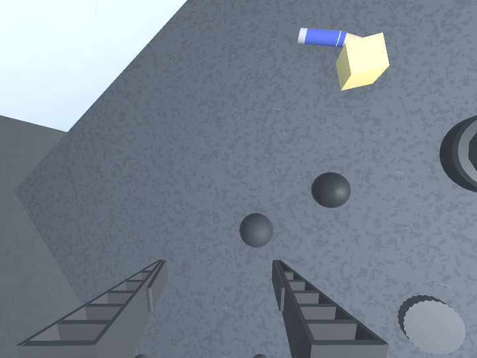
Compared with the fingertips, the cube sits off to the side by 149 millimeters right.
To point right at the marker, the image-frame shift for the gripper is up.
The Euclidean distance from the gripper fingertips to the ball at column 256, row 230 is 114 millimeters.
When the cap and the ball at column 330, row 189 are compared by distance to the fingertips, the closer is the ball.
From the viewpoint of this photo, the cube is 214 millimeters away.
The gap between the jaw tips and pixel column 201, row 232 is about 175 millimeters.
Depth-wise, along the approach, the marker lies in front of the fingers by 172 millimeters.
